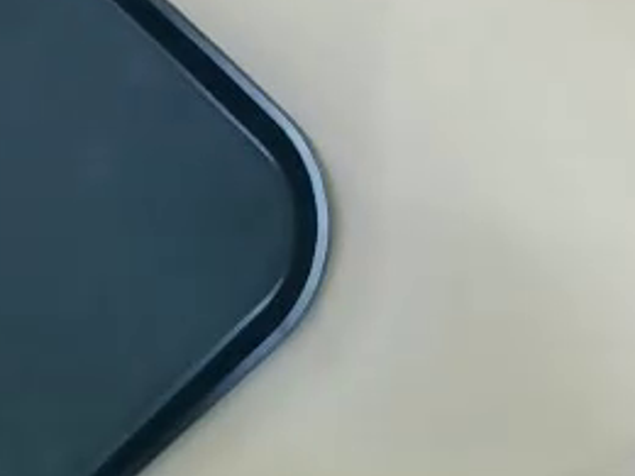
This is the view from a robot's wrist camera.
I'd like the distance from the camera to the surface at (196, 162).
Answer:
From where the picture was taken, the surface at (196, 162) is about 0.334 m away.
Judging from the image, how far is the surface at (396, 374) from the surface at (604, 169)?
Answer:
Measured point to point, the surface at (396, 374) and the surface at (604, 169) are 0.110 m apart.
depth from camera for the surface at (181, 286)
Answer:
The estimated depth of the surface at (181, 286) from the camera is 0.333 m.
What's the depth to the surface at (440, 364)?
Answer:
In camera coordinates, the surface at (440, 364) has a depth of 0.326 m.
